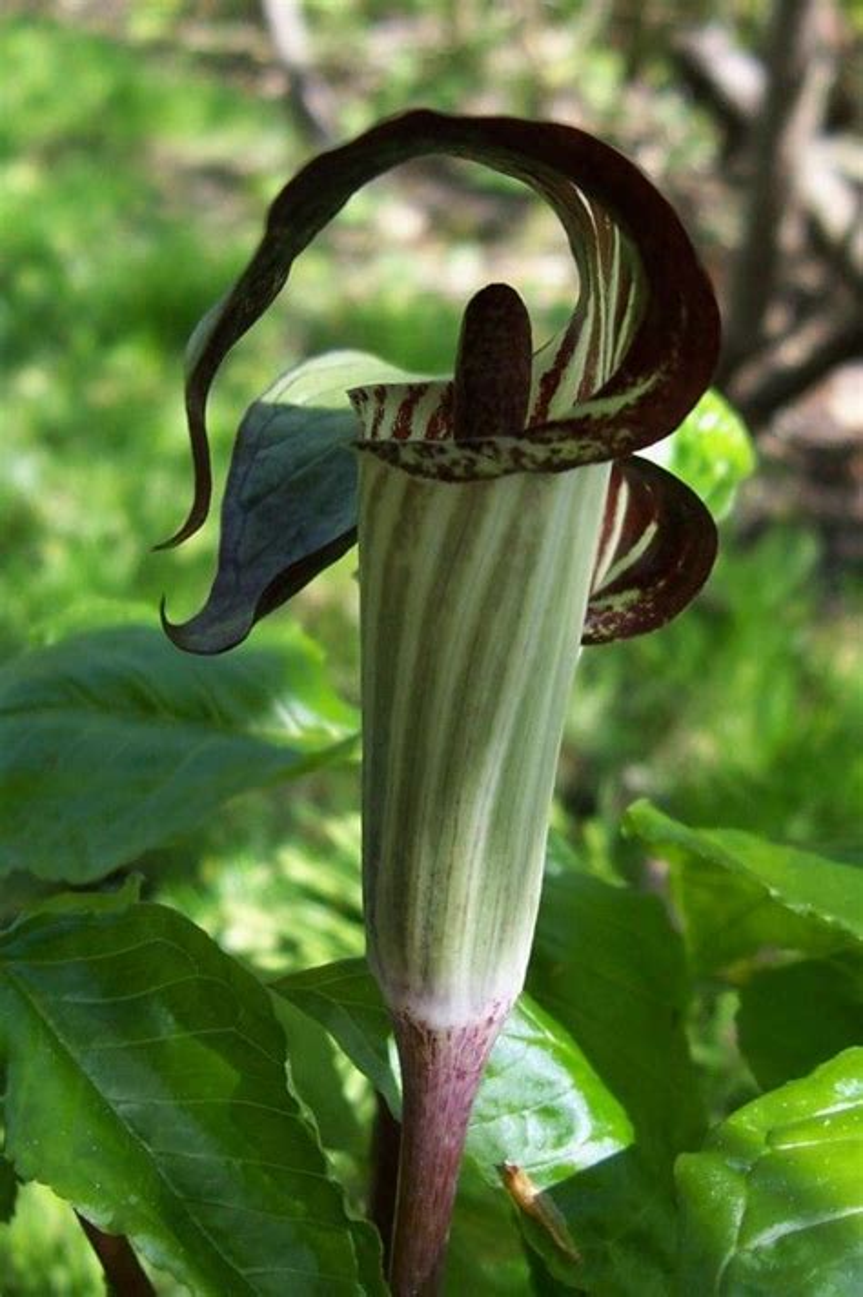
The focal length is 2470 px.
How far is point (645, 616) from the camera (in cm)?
27.5
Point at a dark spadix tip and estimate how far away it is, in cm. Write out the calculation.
Position in the image: (492, 367)
Opposite edges: (487, 436), (501, 285)
Span in pixels = √((501 − 487)² + (436 − 285)²) = 152 px
True span ≈ 1.6 cm
Depth = focal length × true span / span in pixels = 2470 × 1.6 / 152 = 26.0 cm
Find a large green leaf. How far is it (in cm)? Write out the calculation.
Position in the image: (514, 1084)
Opposite edges: (281, 979), (623, 1146)
Span in pixels = √((623 − 281)² + (1146 − 979)²) = 381 px
True span ≈ 4.2 cm
Depth = focal length × true span / span in pixels = 2470 × 4.2 / 381 = 27.2 cm
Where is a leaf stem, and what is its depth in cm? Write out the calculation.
Position in the image: (385, 1174)
Opposite edges: (385, 1099), (385, 1268)
Span in pixels = 1268 − 1099 = 169 px
True span ≈ 2.2 cm
Depth = focal length × true span / span in pixels = 2470 × 2.2 / 169 = 32.2 cm
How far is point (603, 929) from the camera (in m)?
0.311
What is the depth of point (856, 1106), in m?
0.253
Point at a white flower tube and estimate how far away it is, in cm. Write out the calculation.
Position in the image: (463, 718)
Opposite edges: (436, 1024), (485, 483)
Span in pixels = √((485 − 436)² + (1024 − 483)²) = 543 px
True span ≈ 5.3 cm
Depth = focal length × true span / span in pixels = 2470 × 5.3 / 543 = 24.1 cm
